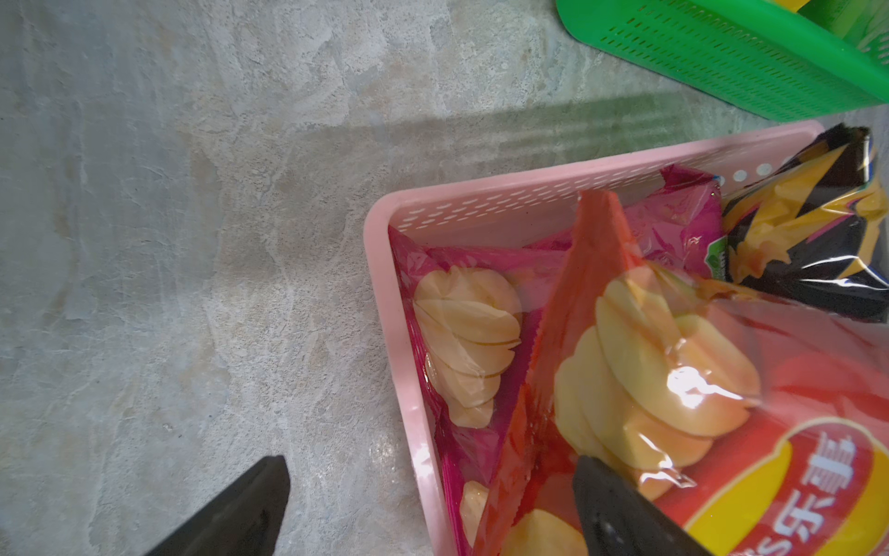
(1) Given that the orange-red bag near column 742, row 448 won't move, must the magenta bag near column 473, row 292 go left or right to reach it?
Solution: right
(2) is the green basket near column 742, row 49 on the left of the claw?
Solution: no
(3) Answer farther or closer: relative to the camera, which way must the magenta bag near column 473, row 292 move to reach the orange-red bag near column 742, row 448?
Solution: closer
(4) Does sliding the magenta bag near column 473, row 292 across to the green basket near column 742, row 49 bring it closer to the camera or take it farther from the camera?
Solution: farther
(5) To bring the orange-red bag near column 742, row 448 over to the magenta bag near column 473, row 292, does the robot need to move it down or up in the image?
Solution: up
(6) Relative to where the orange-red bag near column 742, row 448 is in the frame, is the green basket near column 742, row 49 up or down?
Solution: up
